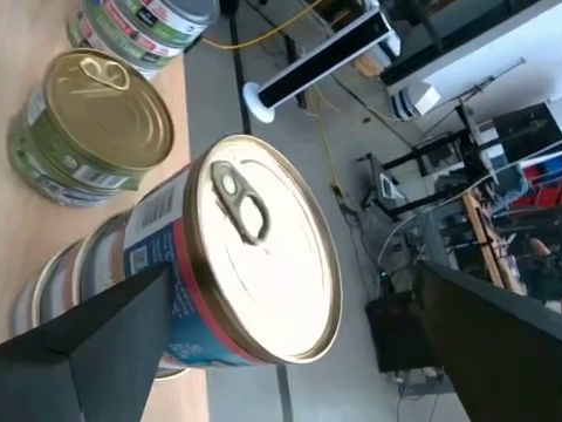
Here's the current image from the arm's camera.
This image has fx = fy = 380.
Q1. If this photo were placed immediately to the right of another photo, would the lid at x=107, y=104 be closer to the join than to this photo's outer edge?
A1. yes

Q2. Which side edge of the frame is the lid at x=107, y=104 farthest from: right or left?
A2. right

